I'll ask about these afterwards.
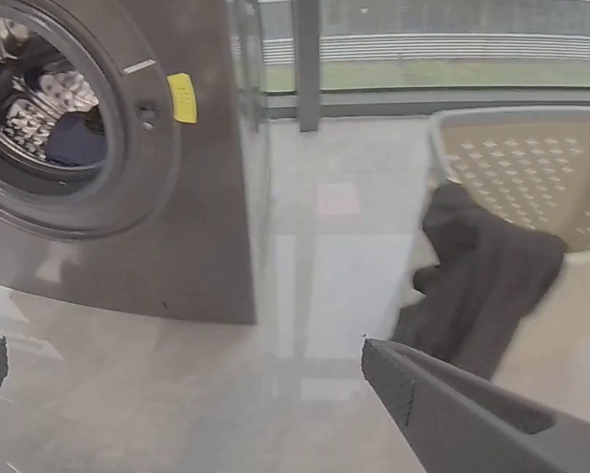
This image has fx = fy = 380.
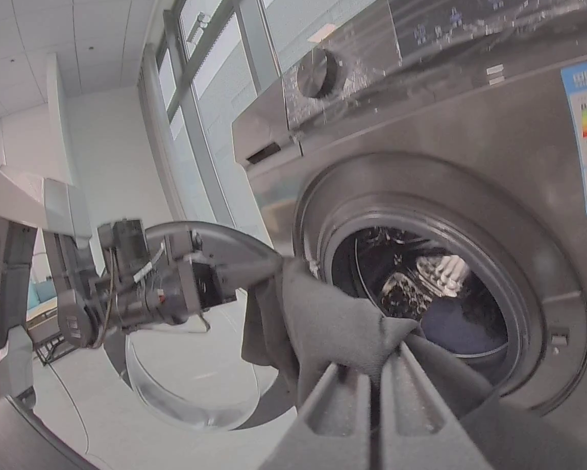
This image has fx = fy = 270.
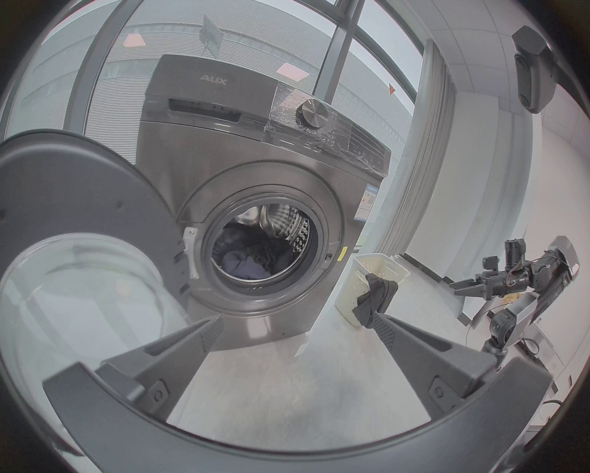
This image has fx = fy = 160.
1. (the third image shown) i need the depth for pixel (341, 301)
roughly 0.889 m
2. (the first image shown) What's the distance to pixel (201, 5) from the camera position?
roughly 0.278 m
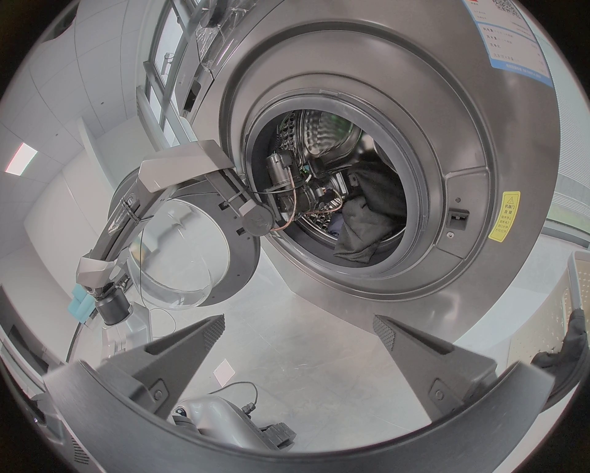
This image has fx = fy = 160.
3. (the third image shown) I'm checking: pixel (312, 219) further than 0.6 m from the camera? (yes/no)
no
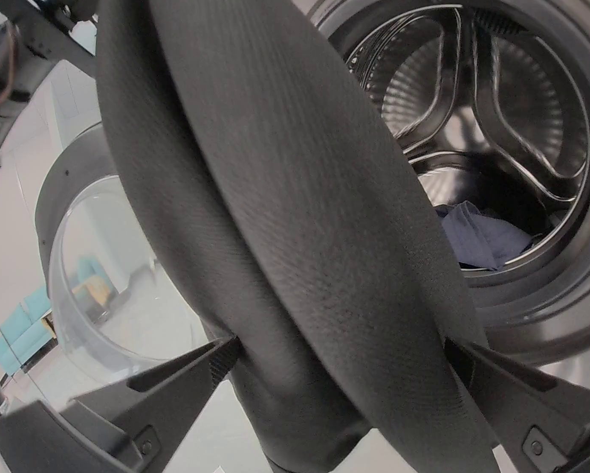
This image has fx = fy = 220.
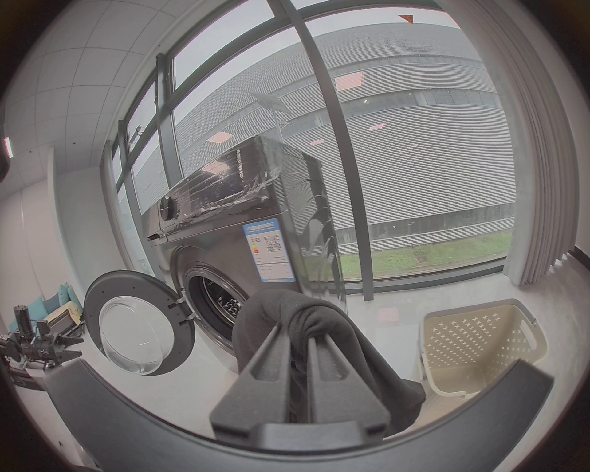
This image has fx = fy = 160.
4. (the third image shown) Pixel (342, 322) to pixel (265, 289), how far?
roughly 0.607 m
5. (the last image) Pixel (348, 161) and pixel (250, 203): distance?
roughly 0.671 m
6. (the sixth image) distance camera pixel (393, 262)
roughly 0.931 m
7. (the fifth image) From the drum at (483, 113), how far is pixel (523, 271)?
roughly 0.276 m
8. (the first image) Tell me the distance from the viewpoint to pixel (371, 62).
roughly 1.105 m
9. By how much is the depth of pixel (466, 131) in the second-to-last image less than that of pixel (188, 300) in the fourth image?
0.093 m
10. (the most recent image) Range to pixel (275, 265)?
roughly 0.260 m
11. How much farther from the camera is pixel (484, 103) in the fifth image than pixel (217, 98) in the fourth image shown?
0.044 m
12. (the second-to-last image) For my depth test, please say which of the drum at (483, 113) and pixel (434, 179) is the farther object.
pixel (434, 179)
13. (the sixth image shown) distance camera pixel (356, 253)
roughly 0.954 m
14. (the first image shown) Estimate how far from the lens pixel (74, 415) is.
roughly 0.579 m
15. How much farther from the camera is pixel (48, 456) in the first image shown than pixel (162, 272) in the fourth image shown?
0.147 m
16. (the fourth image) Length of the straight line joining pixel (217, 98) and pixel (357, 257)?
roughly 0.396 m
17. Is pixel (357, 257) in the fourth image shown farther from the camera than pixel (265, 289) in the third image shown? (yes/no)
no
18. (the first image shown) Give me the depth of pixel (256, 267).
roughly 0.590 m
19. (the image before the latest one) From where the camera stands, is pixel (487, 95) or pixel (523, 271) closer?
pixel (523, 271)
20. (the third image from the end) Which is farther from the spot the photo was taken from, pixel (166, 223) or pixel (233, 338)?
pixel (233, 338)
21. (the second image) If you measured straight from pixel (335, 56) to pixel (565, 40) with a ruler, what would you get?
roughly 0.220 m
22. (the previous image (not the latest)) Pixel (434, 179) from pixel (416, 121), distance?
roughly 0.126 m
